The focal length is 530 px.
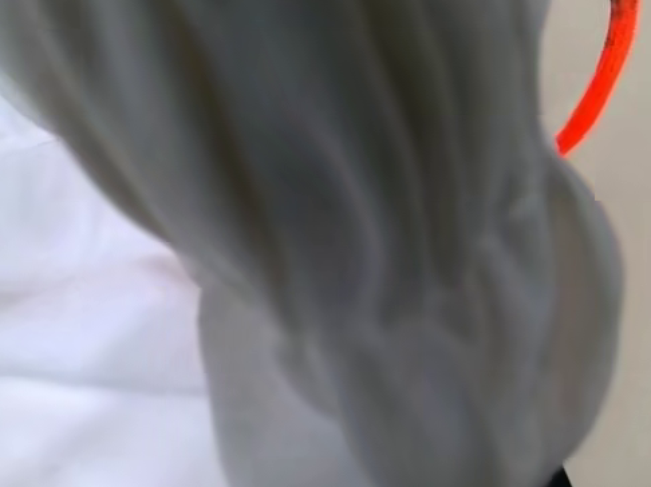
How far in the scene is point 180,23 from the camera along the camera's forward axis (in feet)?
0.300

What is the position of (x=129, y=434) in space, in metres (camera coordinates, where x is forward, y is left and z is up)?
(0.149, 0.056, -0.055)

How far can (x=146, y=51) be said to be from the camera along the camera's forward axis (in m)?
0.094

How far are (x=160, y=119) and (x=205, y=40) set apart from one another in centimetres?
1.7

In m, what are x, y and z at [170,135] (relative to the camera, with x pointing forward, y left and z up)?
(0.098, 0.028, 0.020)

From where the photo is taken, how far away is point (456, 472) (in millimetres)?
59

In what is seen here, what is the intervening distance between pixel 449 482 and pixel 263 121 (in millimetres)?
63

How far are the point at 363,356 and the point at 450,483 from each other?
24 millimetres

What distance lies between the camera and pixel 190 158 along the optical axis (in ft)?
0.317

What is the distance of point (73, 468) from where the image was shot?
14.6 centimetres

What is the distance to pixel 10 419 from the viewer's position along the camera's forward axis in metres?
0.154

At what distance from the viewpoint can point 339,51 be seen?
90 mm

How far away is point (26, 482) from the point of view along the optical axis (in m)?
0.146

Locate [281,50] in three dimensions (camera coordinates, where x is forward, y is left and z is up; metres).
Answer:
(0.088, 0.007, 0.032)

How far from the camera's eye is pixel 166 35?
0.092m
